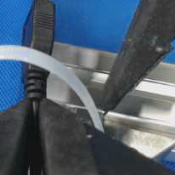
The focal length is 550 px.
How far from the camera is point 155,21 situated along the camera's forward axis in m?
0.140

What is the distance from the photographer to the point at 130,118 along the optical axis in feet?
0.666

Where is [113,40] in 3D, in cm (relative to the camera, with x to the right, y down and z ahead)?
(1.2, -2.2, 25.6)

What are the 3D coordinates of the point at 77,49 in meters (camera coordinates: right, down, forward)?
(-0.004, -0.015, 0.213)

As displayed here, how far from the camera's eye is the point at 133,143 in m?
0.201

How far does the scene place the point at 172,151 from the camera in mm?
217

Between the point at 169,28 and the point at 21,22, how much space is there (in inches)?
4.83

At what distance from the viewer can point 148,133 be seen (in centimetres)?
20.5

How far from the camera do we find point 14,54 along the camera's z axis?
0.517 ft

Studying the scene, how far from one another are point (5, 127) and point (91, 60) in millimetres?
94

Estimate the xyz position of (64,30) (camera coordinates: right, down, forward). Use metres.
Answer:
(-0.010, -0.026, 0.254)

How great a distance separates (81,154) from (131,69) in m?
0.053

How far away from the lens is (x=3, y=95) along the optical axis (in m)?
0.229

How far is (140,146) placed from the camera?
20.2 cm

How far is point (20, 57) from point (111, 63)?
62 millimetres

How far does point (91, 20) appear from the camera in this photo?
260 mm
